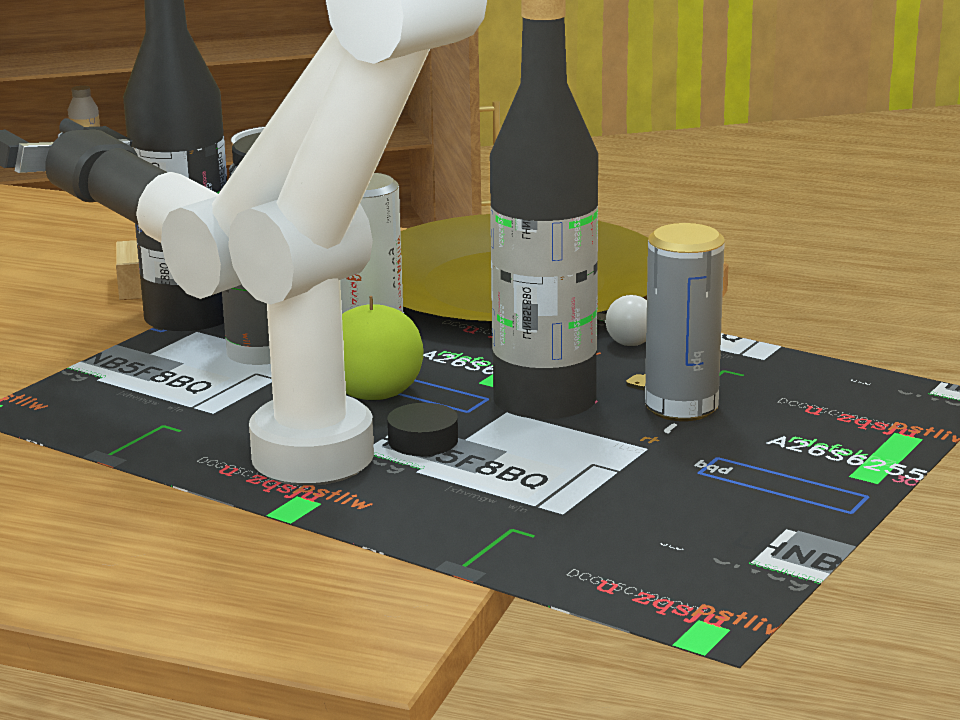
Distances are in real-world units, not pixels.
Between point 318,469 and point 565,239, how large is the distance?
0.233m

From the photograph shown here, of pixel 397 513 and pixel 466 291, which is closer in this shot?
pixel 397 513

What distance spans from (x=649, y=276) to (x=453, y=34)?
0.288 metres

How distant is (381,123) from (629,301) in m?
0.378

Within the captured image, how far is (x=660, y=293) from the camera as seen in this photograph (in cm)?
129.8

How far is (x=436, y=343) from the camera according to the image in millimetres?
1474

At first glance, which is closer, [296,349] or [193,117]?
[296,349]

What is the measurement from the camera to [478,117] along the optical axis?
2.725 metres

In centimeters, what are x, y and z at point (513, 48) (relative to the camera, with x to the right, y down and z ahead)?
(7.6, -70.6, 422.8)

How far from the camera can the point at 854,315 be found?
3.302 m

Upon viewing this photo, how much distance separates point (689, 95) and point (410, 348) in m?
3.138

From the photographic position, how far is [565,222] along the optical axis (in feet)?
4.213

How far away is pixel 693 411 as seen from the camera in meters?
1.326

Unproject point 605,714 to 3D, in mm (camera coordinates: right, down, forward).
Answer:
(146, 413, 2172)

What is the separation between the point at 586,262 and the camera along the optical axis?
4.288ft

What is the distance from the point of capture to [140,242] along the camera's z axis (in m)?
1.494

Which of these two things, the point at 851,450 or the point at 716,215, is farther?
the point at 716,215

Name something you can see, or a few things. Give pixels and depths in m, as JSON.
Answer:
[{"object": "cap", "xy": [422, 429], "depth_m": 1.284}, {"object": "ball", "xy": [627, 320], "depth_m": 1.438}]
